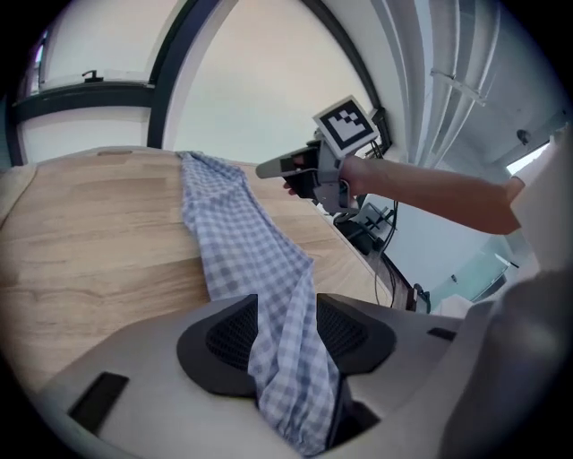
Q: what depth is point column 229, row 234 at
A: 220 mm
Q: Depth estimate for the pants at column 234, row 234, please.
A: 227 mm
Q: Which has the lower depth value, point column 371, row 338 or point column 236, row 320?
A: point column 371, row 338
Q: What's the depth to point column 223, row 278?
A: 153 mm
